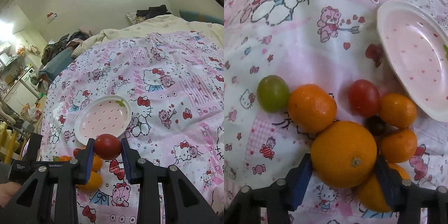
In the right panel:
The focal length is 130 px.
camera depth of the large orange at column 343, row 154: 4 in
